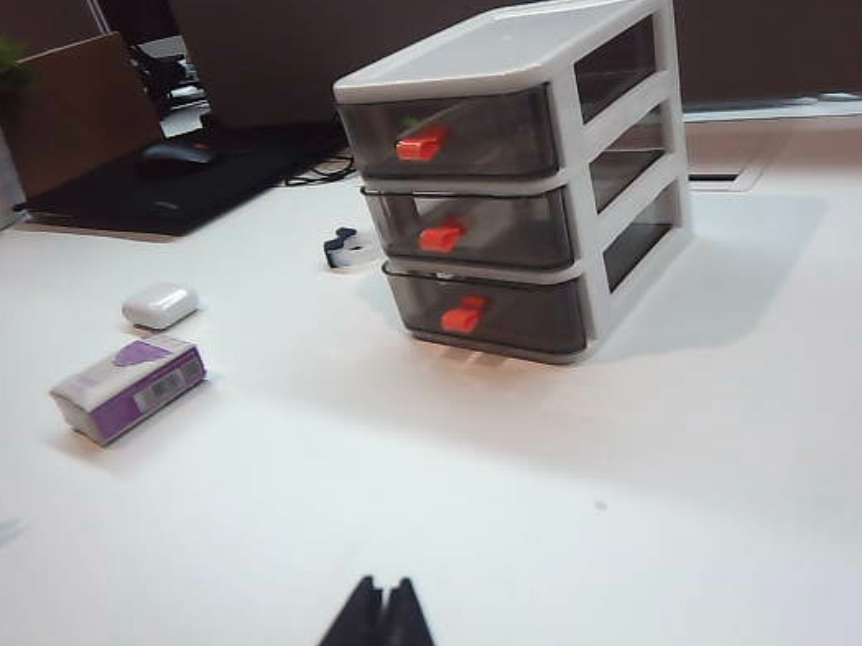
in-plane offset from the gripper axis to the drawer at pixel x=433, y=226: left by 0.5 inches, then down by 3.6 inches
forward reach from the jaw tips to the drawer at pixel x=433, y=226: 12.5 inches
